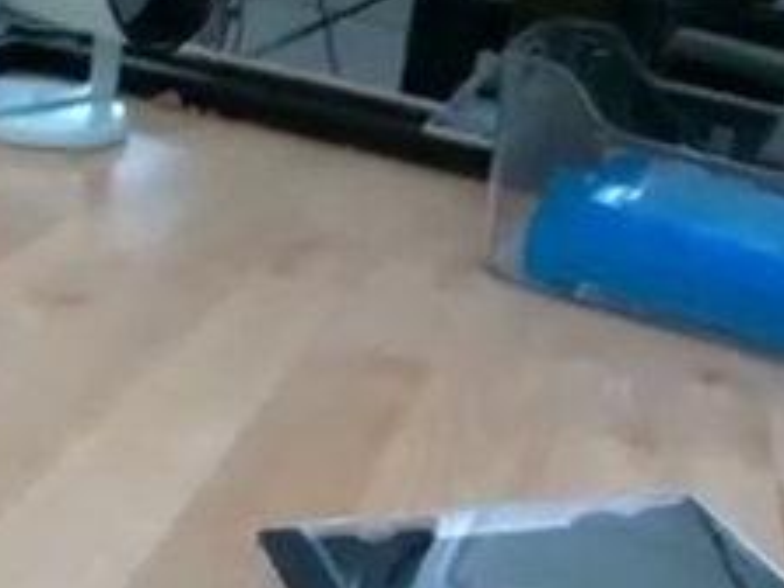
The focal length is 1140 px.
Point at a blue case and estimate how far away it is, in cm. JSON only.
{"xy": [677, 243], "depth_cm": 52.2}
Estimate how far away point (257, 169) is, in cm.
65.6
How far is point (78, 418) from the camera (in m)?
0.390
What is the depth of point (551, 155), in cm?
54.4
